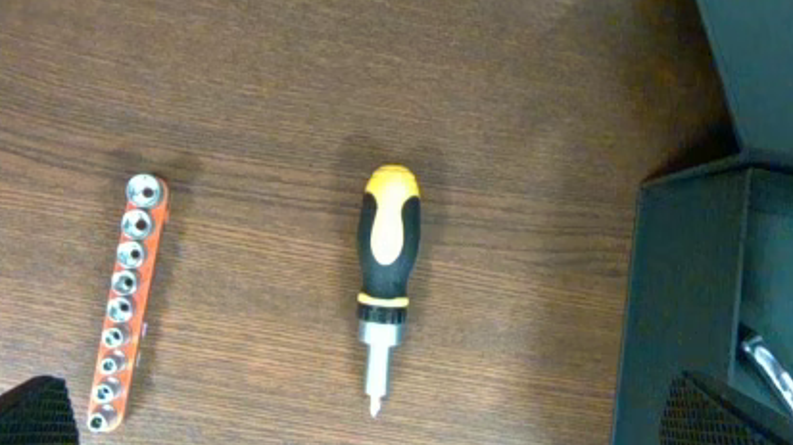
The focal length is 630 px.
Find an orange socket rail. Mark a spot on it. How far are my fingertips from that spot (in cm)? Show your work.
Where the fingertips would meet: at (366, 408), depth ≈ 9.5 cm
Orange socket rail: at (146, 213), depth ≈ 29.2 cm
Forward = object depth - fingertip depth = 29.2 - 9.5 = 19.7 cm
Right of the fingertips ≈ -10.5 cm
Down from the fingertips ≈ -2.1 cm
Straight-line distance = √(forward² + right² + down²) = √(19.7² + (-10.5)² + (-2.1)²) = 22.4 cm
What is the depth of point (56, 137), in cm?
31.1
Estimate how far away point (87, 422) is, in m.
0.280
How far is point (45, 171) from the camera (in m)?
0.309
